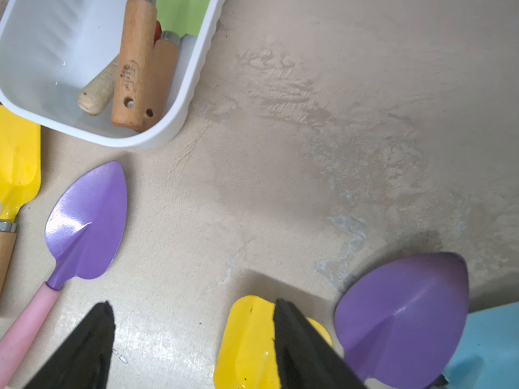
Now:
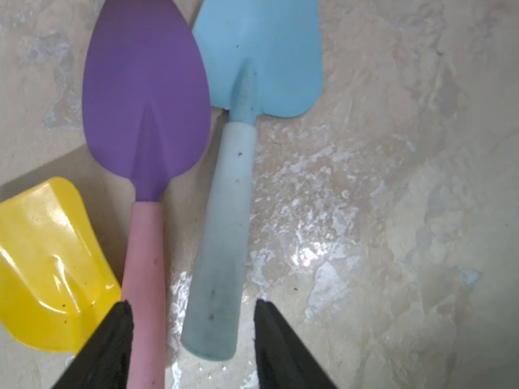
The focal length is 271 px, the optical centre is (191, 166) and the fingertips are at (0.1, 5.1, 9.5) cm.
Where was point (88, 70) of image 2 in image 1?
[375, 274]
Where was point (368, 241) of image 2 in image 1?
out of view
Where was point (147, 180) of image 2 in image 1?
[362, 369]
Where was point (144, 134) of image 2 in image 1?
[377, 334]
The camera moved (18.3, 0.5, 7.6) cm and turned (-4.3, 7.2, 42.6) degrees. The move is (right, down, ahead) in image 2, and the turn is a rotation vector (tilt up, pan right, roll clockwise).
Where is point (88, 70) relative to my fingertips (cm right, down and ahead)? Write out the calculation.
Same point in image 1: (375, 274)
Lens distortion: small
With the camera's turn undone = (375, 274) rotated by (4.3, -7.2, -42.6) degrees = (345, 118)
Parallax in x = 345 − 88 = 257 px
Pixels from centre = 345 − 191 = 154 px
Depth = (focal length × move right − pixels from centre × move ahead) / parallax = (271 × 18.3 − 154 × 7.6) / 257 = (4959.3 − 1170.4) / 257 = 3788.9 / 257 = 14.7 cm
Right of the camera ≈ -5.6 cm
Down from the camera ≈ -4.9 cm
From the fingertips = (right, down, depth) − fingertips = (-5.6, -4.9, 14.7) − (0.1, 5.1, 9.5) = (-5.7, -10.0, 5.2) cm
Between the fingers? no
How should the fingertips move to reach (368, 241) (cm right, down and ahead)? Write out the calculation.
Same point in image 1: out of view, so can't triangulate
Estimated depth ≈ 14.6 cm
Right of the camera ≈ 9.6 cm
Down from the camera ≈ 3.8 cm
From the fingertips = (right, down, depth) − fingertips = (9.6, 3.8, 14.6) − (0.1, 5.1, 9.5) = (9.5, -1.3, 5.1) cm
Between the fingers? no
